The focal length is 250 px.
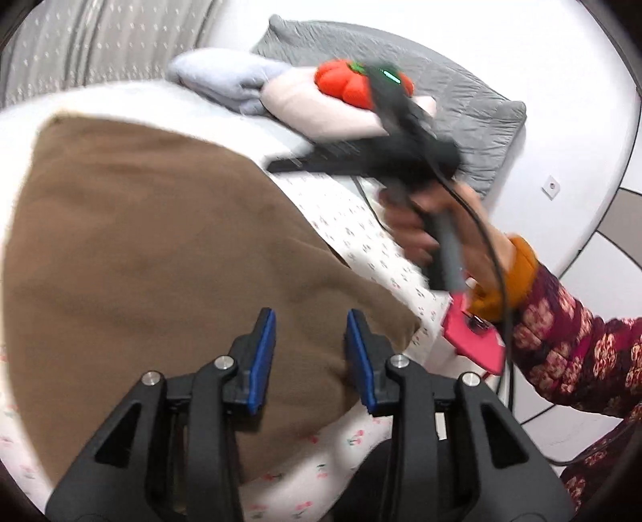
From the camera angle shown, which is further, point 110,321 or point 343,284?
point 343,284

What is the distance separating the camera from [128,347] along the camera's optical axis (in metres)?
0.085

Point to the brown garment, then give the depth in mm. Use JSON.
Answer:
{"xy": [152, 249], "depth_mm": 125}

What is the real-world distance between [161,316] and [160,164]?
131 millimetres

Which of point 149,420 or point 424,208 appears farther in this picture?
point 424,208

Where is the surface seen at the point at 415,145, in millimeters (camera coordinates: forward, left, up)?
(166, -80, 84)

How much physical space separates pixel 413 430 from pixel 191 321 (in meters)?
0.108

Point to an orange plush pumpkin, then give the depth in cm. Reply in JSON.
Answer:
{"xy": [353, 86], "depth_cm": 66.8}

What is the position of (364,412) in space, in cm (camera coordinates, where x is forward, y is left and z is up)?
(19.3, -4.9, -14.8)

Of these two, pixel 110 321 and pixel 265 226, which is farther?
pixel 265 226

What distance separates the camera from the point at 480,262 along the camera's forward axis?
19.6 centimetres

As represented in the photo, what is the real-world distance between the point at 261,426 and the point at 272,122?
91.3 cm

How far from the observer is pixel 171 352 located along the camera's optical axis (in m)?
0.095

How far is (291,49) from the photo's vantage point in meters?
1.208

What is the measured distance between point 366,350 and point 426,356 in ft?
0.863

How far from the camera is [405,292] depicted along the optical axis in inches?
13.89

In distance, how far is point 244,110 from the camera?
771 mm

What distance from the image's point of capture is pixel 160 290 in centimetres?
11.3

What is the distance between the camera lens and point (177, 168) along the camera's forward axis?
173mm
